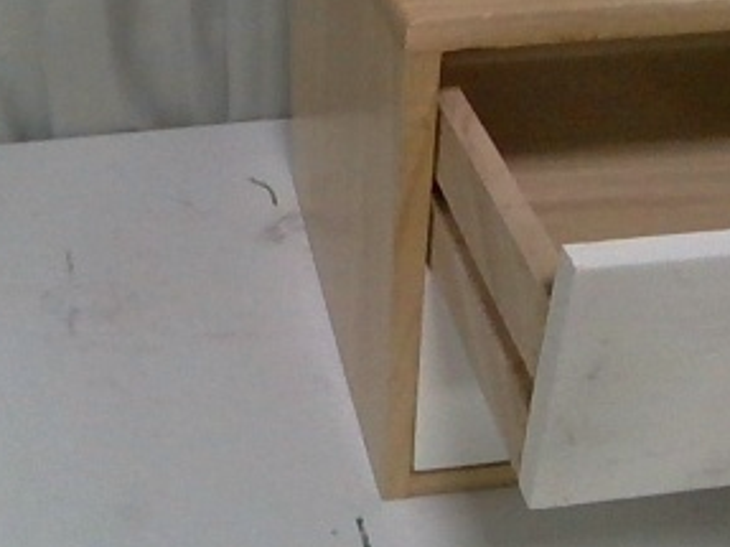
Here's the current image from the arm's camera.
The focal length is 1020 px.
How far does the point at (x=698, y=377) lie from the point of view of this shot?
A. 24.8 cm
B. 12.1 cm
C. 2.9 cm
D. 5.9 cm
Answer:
A
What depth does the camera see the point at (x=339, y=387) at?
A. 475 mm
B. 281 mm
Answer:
A
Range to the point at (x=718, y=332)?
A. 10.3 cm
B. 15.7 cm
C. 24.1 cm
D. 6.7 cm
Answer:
C
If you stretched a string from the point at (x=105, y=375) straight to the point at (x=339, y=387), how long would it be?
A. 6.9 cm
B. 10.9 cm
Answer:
B
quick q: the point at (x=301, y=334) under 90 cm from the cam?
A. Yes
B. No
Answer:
A
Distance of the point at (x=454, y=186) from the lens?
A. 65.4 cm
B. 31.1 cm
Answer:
B
